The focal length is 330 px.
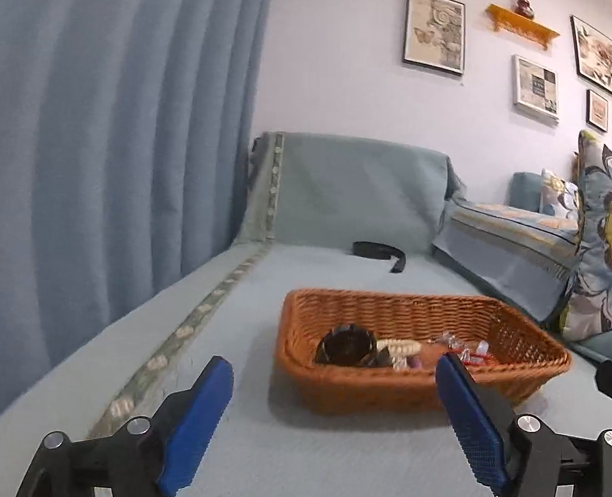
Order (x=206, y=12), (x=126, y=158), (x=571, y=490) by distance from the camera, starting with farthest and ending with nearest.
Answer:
(x=206, y=12), (x=126, y=158), (x=571, y=490)

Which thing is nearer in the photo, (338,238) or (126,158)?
(126,158)

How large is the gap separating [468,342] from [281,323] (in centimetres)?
25.9

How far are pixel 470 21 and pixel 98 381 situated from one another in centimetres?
193.2

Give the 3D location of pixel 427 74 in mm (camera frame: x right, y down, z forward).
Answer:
(546, -837, 1300)

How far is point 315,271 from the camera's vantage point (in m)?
0.799

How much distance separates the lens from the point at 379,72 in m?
1.316

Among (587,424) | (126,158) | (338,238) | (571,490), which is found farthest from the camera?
(338,238)

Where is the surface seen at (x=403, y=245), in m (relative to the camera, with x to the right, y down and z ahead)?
(0.371, -0.013, 1.204)

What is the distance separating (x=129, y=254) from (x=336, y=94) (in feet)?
3.718

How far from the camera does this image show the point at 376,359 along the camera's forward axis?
26.8cm

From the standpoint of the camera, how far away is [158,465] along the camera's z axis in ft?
0.197

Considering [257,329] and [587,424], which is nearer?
[587,424]

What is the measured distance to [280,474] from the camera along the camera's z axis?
0.189 m

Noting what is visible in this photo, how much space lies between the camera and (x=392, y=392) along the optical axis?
0.234 m

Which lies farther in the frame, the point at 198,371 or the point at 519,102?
the point at 519,102

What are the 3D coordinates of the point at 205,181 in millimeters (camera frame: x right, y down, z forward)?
(-290, -194, 898)

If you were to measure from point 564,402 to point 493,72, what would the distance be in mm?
1610

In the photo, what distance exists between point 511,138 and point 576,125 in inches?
20.42

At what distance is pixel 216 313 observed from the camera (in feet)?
1.561

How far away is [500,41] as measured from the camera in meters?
1.222

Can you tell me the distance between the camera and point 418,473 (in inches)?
7.33

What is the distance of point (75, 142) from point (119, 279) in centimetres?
30.9
